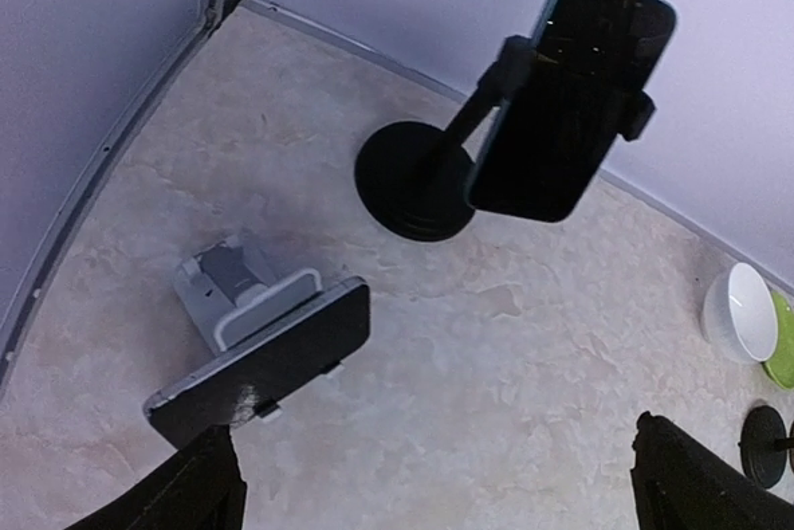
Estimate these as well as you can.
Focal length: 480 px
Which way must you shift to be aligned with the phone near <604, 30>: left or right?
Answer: Looks like right.
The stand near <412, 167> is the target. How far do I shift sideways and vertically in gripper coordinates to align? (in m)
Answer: It's 0.015 m left and 0.050 m down in the gripper's frame.
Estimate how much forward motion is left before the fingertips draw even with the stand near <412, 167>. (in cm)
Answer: Approx. 31.5 cm.
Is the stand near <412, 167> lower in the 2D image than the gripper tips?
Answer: No.
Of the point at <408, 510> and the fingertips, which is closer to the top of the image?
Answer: The fingertips are nearer the top of the image than the point at <408, 510>.
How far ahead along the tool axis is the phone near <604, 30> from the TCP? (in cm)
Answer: 15.9 cm.
